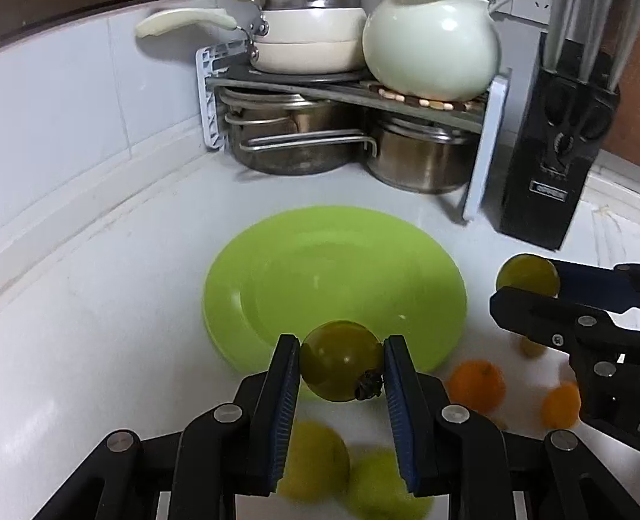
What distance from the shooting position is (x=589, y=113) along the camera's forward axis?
0.244 metres

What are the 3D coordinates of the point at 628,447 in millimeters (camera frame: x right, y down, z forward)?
(239, 151, 181)

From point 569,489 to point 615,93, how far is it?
0.345m

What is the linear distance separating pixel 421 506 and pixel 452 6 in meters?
0.391

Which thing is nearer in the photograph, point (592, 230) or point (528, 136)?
point (528, 136)

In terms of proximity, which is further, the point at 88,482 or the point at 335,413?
the point at 335,413

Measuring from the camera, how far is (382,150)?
0.437 m

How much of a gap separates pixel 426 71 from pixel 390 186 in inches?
6.89

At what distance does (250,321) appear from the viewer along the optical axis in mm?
285

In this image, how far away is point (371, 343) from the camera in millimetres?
114

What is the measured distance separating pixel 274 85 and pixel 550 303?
1.272 ft

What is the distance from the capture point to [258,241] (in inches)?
13.83

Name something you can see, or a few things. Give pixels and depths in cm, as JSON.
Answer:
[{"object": "pot rack", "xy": [346, 93], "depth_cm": 36.8}, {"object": "black knife block", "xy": [553, 158], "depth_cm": 31.4}, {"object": "white table", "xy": [47, 384], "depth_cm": 23.5}, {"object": "lime-green plate", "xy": [280, 276], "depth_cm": 32.9}, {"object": "round olive-green fruit", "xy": [338, 363], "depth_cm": 10.8}]

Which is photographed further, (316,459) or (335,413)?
(335,413)

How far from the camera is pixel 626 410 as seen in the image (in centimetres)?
6.2

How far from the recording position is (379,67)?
0.340 m

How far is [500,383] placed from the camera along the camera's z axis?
21.3 cm

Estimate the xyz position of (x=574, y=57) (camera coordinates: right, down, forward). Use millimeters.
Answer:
(230, -185, 236)
